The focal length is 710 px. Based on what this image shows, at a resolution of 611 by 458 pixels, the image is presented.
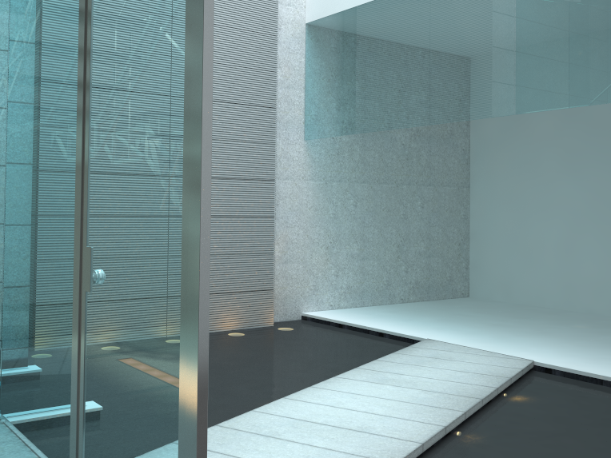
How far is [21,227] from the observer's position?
9.46 feet

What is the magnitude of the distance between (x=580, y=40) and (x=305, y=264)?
3.15 m

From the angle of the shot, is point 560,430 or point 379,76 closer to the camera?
point 560,430

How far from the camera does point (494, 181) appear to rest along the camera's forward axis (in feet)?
24.9

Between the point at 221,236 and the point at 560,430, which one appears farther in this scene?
the point at 221,236

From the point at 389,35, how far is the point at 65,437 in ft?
13.5

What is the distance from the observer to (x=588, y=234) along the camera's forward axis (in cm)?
673

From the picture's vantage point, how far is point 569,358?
4.64 meters

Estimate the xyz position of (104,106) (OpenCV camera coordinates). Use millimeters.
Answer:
(-619, -376, 2152)

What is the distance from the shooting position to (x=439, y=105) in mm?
5143

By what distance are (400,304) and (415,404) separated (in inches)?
148

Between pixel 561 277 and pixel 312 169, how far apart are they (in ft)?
8.74

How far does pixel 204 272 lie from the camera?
1.66m

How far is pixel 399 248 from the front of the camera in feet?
23.7

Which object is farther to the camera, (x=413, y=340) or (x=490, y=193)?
(x=490, y=193)

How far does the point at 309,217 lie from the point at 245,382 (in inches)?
103

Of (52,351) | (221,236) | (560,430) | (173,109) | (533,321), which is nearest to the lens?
(173,109)

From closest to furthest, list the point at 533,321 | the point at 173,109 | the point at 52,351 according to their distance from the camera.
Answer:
the point at 173,109 → the point at 52,351 → the point at 533,321

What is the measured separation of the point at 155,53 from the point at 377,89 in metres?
3.99

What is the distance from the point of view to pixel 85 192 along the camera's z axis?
7.45 feet

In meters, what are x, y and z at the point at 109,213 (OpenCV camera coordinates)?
(-0.59, -0.05, 2.11)

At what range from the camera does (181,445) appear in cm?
174

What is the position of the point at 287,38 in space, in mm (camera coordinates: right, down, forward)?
(-162, -1715, 6304)
